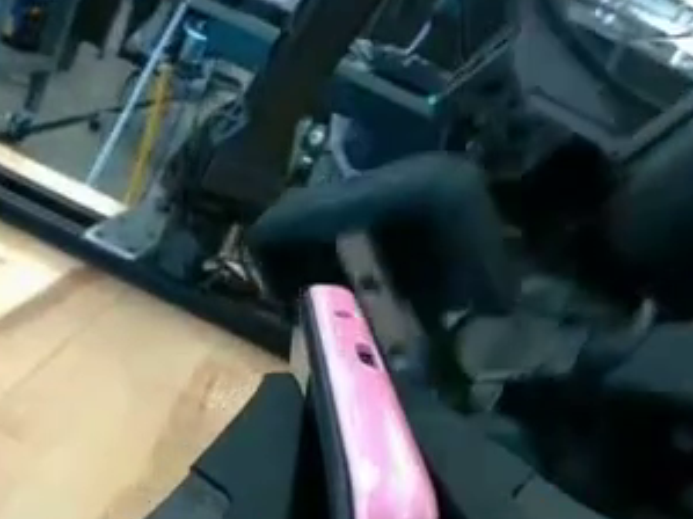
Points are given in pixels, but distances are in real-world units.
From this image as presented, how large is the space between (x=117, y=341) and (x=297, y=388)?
0.488 metres

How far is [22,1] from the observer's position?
10.517 ft

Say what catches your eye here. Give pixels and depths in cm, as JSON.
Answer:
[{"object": "pink-cased phone", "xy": [360, 462], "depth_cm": 7.5}]

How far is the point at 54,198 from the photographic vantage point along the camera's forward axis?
69.5 centimetres

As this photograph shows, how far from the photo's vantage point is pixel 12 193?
0.667m

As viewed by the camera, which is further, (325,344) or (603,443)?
(603,443)

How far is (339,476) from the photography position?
7.4cm

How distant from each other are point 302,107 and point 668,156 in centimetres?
37.6

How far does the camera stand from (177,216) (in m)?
0.653

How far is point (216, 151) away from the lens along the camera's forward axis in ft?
1.946

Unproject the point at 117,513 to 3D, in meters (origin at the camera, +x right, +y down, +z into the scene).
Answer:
(-0.124, 0.137, 0.389)

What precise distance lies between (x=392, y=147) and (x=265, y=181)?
1.516ft

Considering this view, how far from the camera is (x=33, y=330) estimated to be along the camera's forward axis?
0.512 metres

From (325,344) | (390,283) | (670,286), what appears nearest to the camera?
(325,344)

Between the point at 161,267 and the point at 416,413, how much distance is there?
1.953ft

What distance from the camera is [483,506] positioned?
0.069 m

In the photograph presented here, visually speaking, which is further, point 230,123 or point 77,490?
point 230,123

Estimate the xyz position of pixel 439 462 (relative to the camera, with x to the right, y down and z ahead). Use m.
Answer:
(0.009, 0.021, 0.078)
